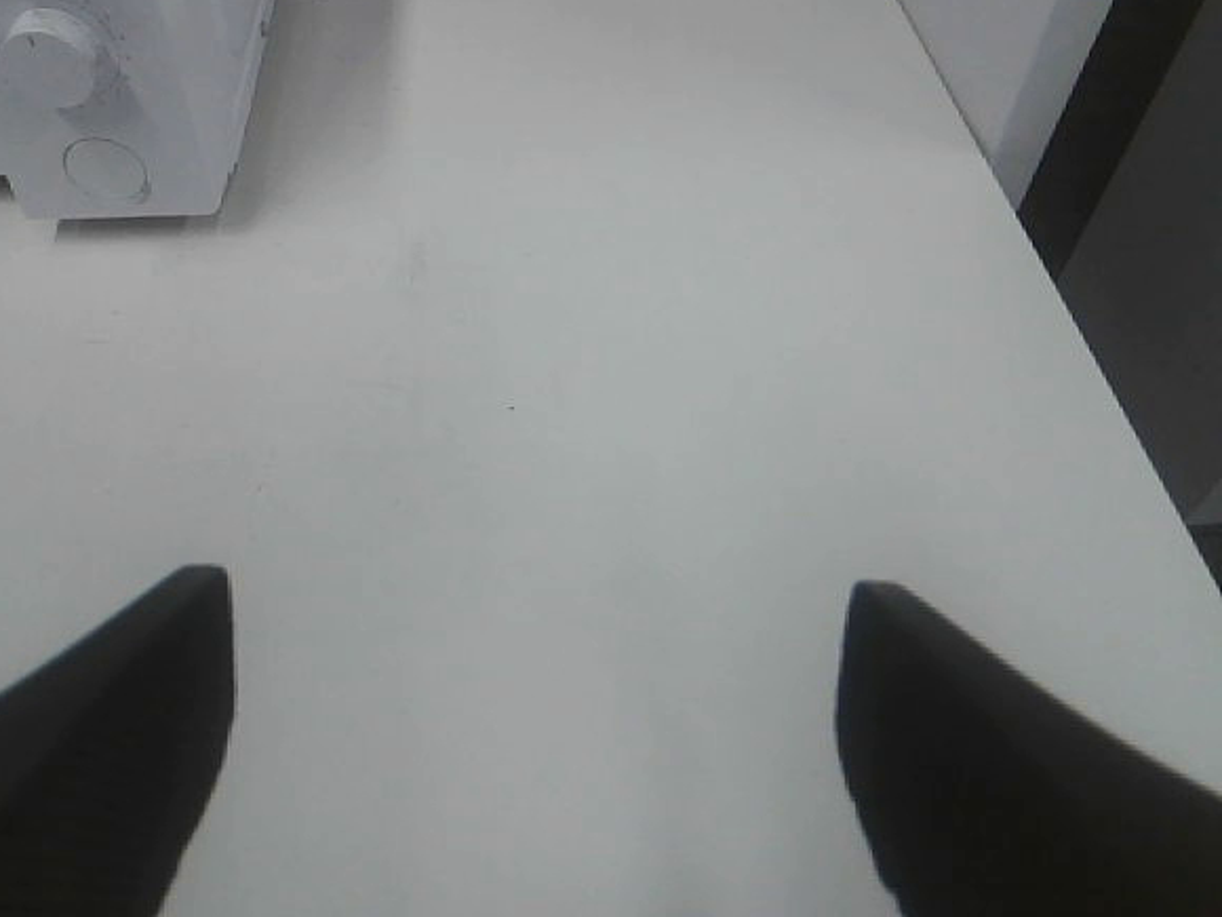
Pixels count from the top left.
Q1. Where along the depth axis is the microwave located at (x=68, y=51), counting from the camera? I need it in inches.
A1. Around 16.4 in.

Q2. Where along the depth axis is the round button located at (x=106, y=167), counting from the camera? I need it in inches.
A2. Around 18.7 in.

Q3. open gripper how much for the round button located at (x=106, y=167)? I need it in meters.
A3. Just about 0.035 m.

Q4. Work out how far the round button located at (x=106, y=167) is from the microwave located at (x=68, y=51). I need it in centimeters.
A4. Just about 6.7 cm.

